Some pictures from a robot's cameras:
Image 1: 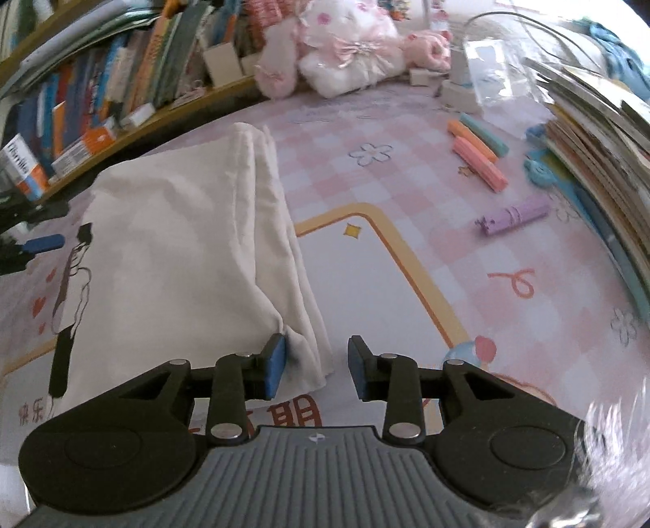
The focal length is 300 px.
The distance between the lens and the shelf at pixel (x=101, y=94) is 384 mm.
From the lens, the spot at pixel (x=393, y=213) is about 229 mm away.
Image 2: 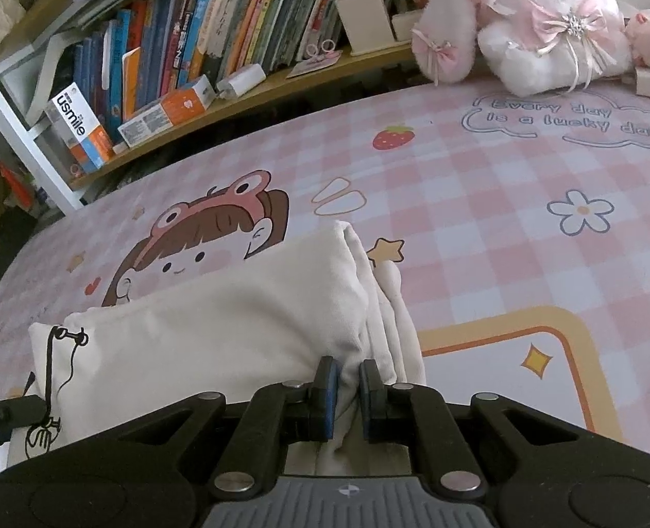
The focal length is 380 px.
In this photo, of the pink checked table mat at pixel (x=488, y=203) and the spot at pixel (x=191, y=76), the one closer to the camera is the pink checked table mat at pixel (x=488, y=203).
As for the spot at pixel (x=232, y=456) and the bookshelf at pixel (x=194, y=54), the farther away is the bookshelf at pixel (x=194, y=54).
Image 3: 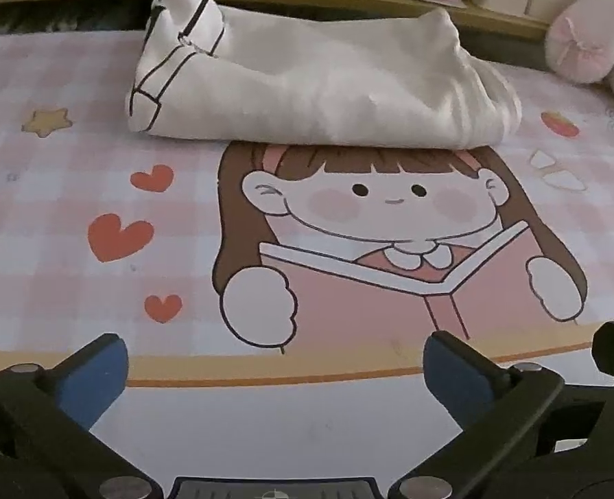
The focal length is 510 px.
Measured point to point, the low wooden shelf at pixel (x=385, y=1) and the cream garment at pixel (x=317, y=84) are 218 mm apart.
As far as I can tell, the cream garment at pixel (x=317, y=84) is 288 mm from the camera.
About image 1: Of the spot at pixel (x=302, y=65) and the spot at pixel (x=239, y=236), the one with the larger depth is the spot at pixel (x=302, y=65).
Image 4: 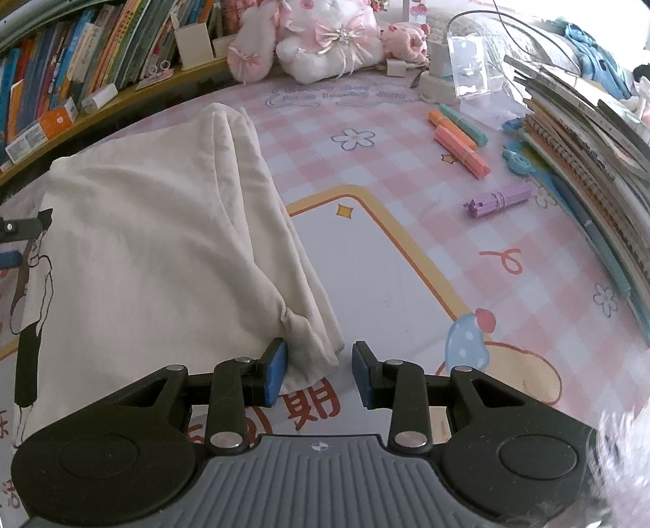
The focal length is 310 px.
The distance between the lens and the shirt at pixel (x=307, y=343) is 138 mm.
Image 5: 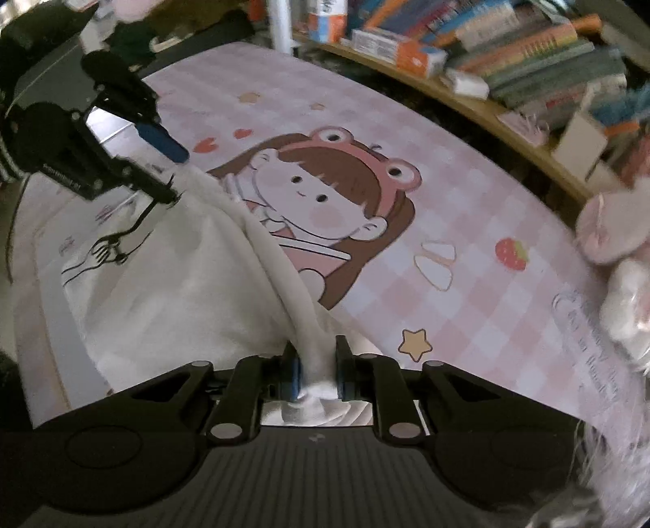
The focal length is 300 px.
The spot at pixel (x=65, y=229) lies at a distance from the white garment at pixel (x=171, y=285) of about 254 mm.
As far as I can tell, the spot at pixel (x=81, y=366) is 200 mm from the camera.
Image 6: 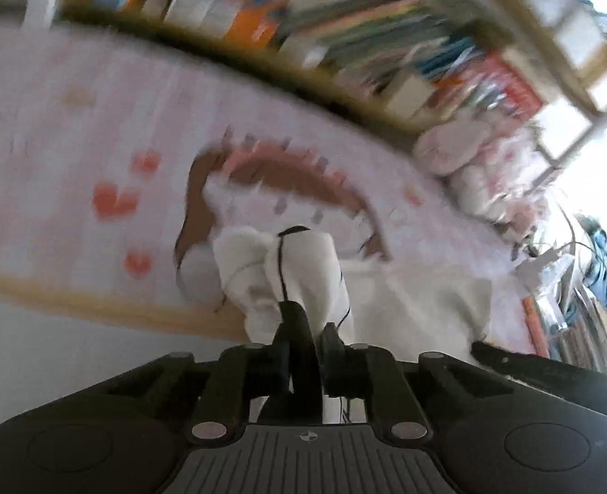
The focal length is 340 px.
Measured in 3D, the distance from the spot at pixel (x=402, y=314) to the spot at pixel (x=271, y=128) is 246 mm.
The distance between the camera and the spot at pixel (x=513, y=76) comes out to 499 mm.
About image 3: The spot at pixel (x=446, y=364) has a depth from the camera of 123 mm.
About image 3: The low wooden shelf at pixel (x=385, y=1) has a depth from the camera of 442 mm.
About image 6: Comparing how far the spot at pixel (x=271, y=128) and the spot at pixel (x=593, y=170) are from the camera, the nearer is the spot at pixel (x=271, y=128).
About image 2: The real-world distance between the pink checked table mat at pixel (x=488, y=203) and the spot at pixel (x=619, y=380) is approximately 137 mm.
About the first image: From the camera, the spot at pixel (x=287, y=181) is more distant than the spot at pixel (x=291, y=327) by 134 mm.
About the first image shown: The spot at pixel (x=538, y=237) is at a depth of 186 mm.
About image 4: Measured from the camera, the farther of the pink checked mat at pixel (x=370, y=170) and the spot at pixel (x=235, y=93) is the spot at pixel (x=235, y=93).
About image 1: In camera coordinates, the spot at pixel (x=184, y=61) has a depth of 406 mm.
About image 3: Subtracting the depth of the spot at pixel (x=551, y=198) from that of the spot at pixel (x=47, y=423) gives -245 mm.
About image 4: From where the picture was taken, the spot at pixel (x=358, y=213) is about 233 mm away.
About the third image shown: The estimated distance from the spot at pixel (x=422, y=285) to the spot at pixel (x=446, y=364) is 129 mm.
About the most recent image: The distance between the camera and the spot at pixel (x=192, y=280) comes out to 204 mm.
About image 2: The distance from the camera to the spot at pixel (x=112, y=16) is 414 mm.
